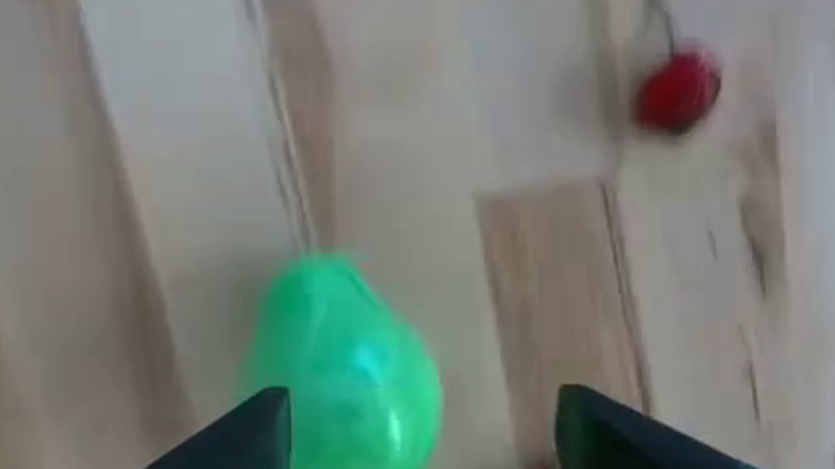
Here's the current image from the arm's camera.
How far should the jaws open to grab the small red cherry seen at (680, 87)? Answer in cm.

2.4 cm

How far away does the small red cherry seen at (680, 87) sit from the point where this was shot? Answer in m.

0.168 m

